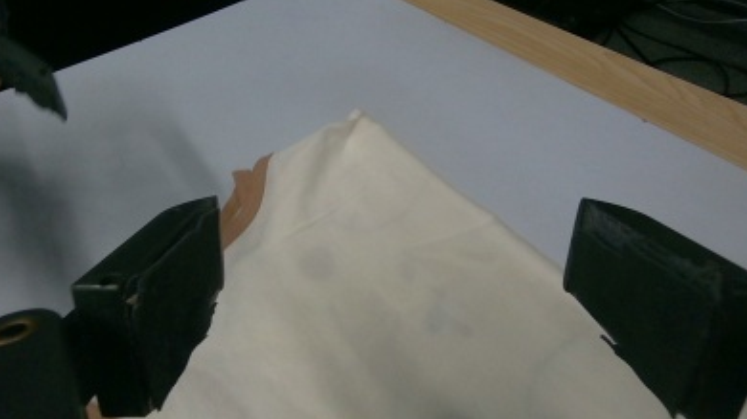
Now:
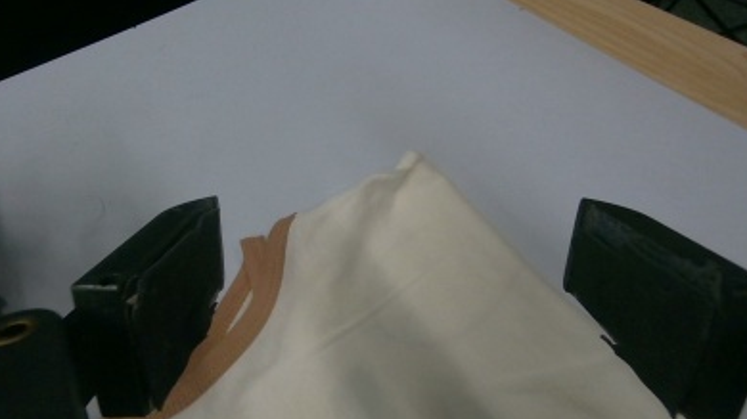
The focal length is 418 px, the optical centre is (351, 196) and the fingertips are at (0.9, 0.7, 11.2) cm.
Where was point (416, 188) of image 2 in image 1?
[360, 133]
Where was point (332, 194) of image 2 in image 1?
[298, 137]
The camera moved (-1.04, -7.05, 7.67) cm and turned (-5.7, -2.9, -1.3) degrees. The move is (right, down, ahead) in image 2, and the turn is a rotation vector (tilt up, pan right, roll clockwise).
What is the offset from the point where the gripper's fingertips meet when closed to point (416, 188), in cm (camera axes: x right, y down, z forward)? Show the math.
Same point in image 1: (360, 133)
Lens distortion: small
With the camera's turn undone = (360, 133) rotated by (5.7, 2.9, 1.3) degrees = (384, 90)
Shift in y = 90 − 188 = -98 px
Pixels from centre = 90 − 196 = -106 px
Depth = (focal length × move down − pixels from centre × move ahead) ÷ shift = (418 × (-7.05) − (-106) × 7.67) ÷ (-98) = (-2946.9 − (-813.02)) ÷ (-98) = -2133.88 ÷ (-98) = 21.8 cm
Right of the camera = (x − centre x) × depth ÷ focal length = (416 − 351) × 21.8 ÷ 418 = 3.4 cm
Down from the camera = (y − centre y) × depth ÷ focal length = (188 − 196) × 21.8 ÷ 418 = -0.4 cm
From the fingertips = (right, down, depth) − fingertips = (3.4, -0.4, 21.8) − (0.9, 0.7, 11.2) = (2.5, -1.1, 10.6) cm
If I closed now, would that point be between the fingertips? no
